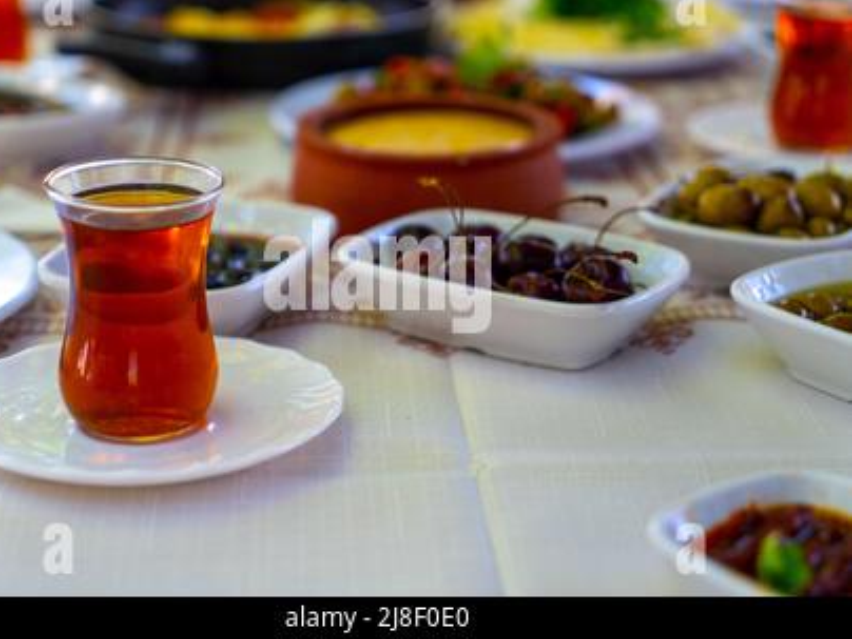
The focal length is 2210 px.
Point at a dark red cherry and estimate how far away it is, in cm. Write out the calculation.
Location: (597, 281)
Edges: (562, 285), (629, 277)
Apparent span = √((629 − 562)² + (285 − 277)²) = 67 px
Real span ≈ 2.6 cm
Depth = focal length × real span ÷ apparent span = 2210 × 2.6 ÷ 67 = 85.8 cm
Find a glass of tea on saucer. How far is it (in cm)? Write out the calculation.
Location: (138, 296)
Edges: (133, 159), (140, 441)
Apparent span = √((140 − 133)² + (441 − 159)²) = 282 px
Real span ≈ 9.8 cm
Depth = focal length × real span ÷ apparent span = 2210 × 9.8 ÷ 282 = 76.8 cm
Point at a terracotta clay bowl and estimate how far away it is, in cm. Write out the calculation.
Location: (401, 173)
Edges: (294, 167), (562, 165)
Apparent span = √((562 − 294)² + (167 − 165)²) = 268 px
Real span ≈ 11.7 cm
Depth = focal length × real span ÷ apparent span = 2210 × 11.7 ÷ 268 = 96.5 cm
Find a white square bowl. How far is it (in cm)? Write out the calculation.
Location: (530, 315)
Edges: (336, 256), (656, 306)
Apparent span = √((656 − 336)² + (306 − 256)²) = 324 px
Real span ≈ 12.4 cm
Depth = focal length × real span ÷ apparent span = 2210 × 12.4 ÷ 324 = 84.6 cm
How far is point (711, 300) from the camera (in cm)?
92.6
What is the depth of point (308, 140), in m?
0.985
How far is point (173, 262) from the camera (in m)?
0.766
